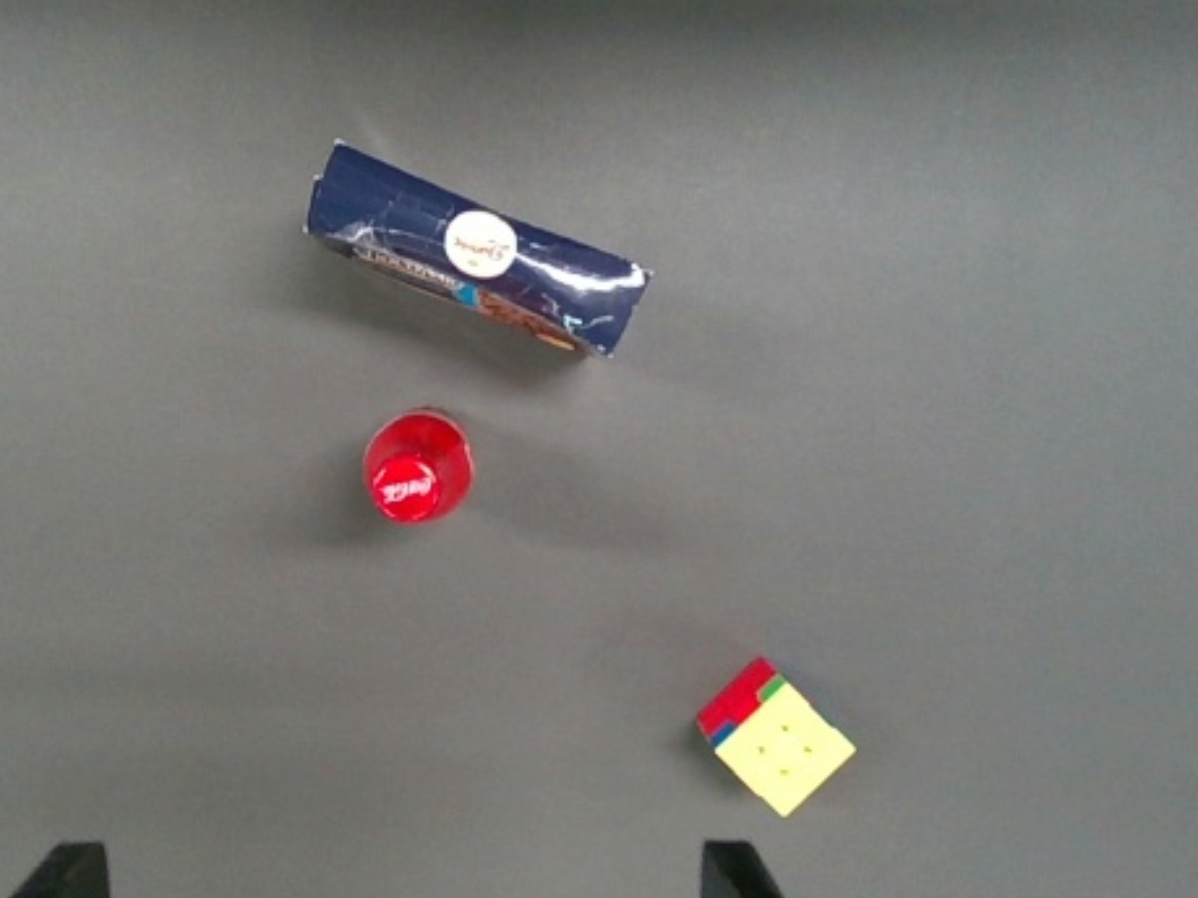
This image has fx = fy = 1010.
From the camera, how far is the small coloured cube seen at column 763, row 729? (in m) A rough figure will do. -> 0.56 m
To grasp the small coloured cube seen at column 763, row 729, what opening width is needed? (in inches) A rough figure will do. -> 3 in
